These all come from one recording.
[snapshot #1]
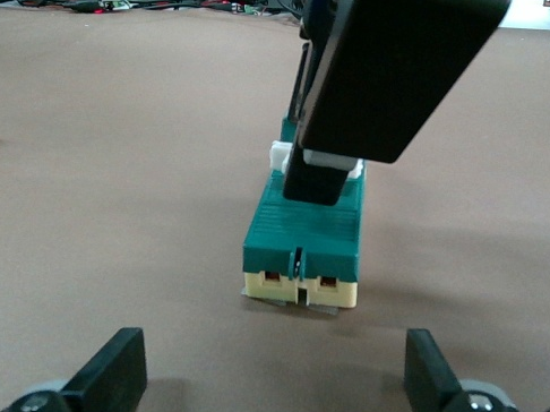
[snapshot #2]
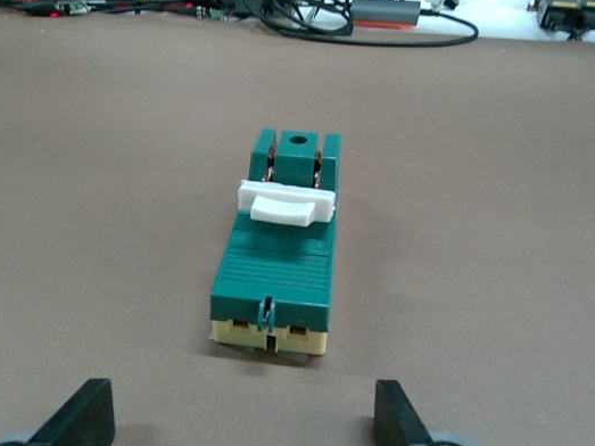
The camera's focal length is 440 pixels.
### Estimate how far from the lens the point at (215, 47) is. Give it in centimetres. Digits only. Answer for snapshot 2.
50.8

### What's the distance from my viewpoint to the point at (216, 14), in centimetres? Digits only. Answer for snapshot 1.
64.5

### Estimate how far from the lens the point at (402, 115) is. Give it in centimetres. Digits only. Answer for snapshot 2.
36.4

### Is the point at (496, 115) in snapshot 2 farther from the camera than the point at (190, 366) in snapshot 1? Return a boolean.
True

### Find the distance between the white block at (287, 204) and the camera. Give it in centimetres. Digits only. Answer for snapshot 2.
17.2

